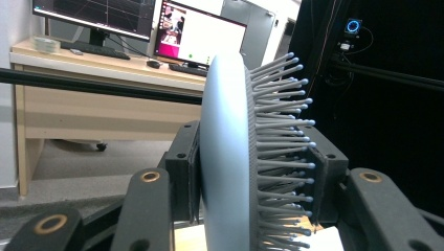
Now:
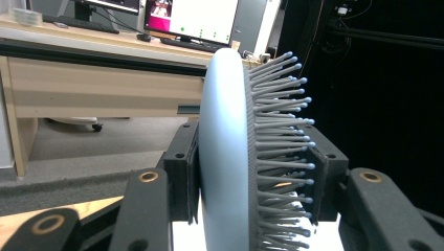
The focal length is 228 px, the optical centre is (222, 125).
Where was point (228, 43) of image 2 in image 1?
hidden
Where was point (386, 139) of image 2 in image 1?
[390, 174]
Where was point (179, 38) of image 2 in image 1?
[187, 63]
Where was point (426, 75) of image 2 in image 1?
[428, 114]
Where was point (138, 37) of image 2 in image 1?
[148, 63]
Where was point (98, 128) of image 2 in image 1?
[103, 147]
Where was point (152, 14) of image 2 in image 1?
[162, 41]
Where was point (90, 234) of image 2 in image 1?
on the gripper
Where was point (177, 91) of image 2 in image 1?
[182, 116]
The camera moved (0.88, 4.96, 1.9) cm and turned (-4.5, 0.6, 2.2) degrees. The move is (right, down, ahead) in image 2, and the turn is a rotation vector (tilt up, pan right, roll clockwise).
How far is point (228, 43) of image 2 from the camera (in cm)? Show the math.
In image 1: hidden, so can't triangulate
Estimated depth ~ 170.6 cm
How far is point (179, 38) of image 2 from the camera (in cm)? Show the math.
In image 1: (187, 63)
Lens distortion: small
Corrected for the turn = (187, 63) rotated by (4.5, -0.6, -2.2) degrees = (181, 45)
Shift in y = 45 - 38 = 7 px, too small to triangulate
Estimated depth ~ 156.0 cm
